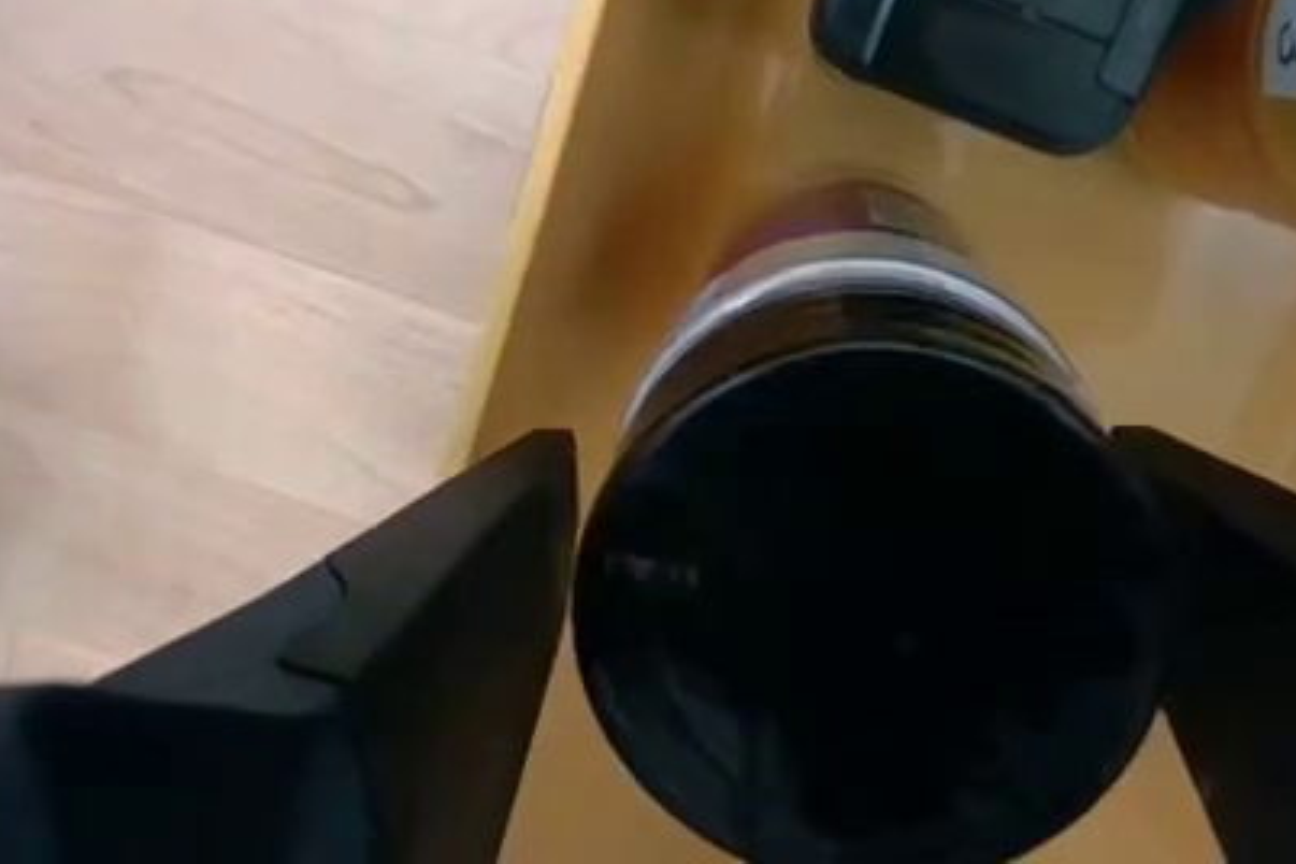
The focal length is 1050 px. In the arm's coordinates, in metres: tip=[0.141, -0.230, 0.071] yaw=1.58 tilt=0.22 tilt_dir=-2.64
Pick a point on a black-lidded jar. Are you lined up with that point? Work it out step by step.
Black-lidded jar: pixel (862, 549)
Where the gripper would land: (843, 467)
Gap right in the image: about 0.002 m
Gap up in the image: about 0.004 m
Image right, in the arm's axes = (cos(yaw), sin(yaw)) = (cos(1.58), sin(1.58)) = (-0.009, 1.000)
Image up, in the arm's axes = (-sin(yaw), cos(yaw)) = (-1.000, -0.009)
Move = gap right * image right + gap up * image up = 0.002 * (-0.009, 1.000) + 0.004 * (-1.000, -0.009) = (-0.004, 0.002) m
Goal = tip + move = (0.141, -0.230) + (-0.004, 0.002) = (0.137, -0.228) m
Distance to move = sqrt((-0.004)^2 + 0.002^2) = 0.004 m
Lined up (within 0.02 m)? 0.004 < 0.02, so yes
